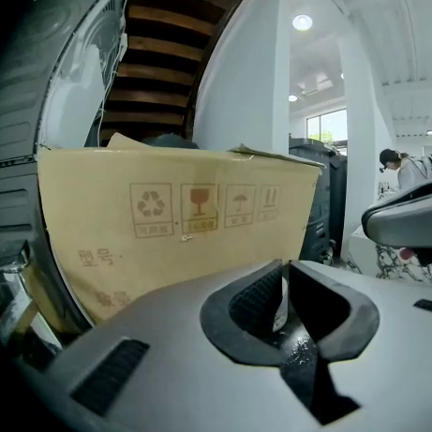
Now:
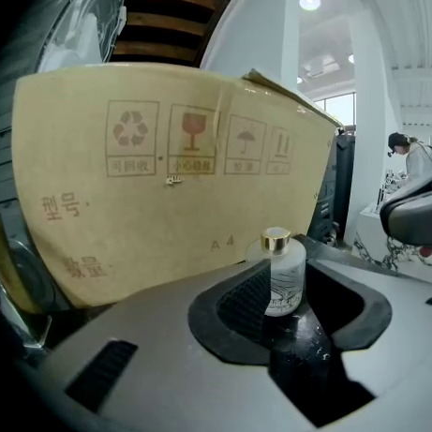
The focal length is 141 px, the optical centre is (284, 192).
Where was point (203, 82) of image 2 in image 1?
[204, 163]
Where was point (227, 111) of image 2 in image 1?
[224, 183]
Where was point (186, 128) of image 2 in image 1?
[193, 200]
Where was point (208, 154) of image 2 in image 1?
[211, 216]
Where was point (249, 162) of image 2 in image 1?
[244, 216]
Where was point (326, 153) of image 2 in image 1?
[312, 191]
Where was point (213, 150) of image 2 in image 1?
[215, 213]
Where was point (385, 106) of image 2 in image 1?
[375, 127]
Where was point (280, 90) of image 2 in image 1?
[266, 155]
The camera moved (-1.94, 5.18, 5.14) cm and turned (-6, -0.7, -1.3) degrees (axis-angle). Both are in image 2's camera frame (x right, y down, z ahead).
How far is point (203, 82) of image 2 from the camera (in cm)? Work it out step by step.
Same point in image 1: (204, 163)
Lens distortion: too large to triangulate
Estimated depth: about 10.6 cm
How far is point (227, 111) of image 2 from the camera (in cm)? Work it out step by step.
Same point in image 1: (224, 183)
Lens distortion: too large to triangulate
Estimated depth: about 13.3 cm
